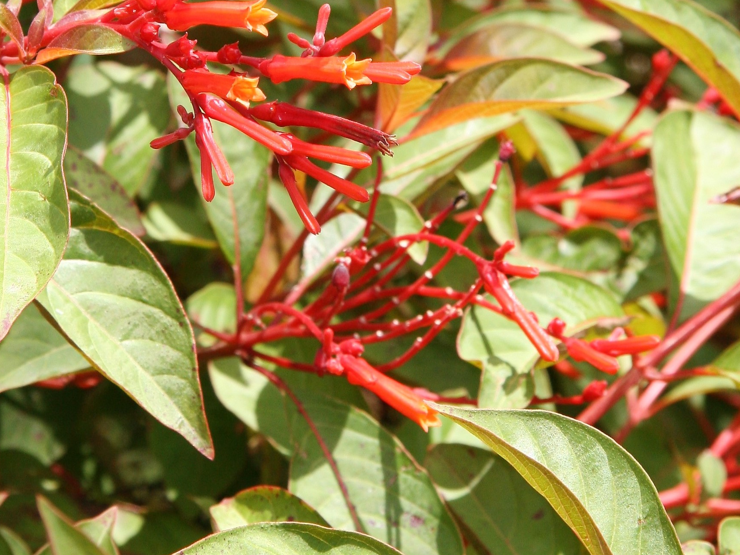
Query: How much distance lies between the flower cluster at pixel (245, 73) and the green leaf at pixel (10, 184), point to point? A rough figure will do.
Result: approx. 53 mm
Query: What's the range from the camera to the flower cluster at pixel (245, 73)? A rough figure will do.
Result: approx. 295 mm
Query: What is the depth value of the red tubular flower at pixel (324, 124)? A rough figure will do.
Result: approx. 280 mm
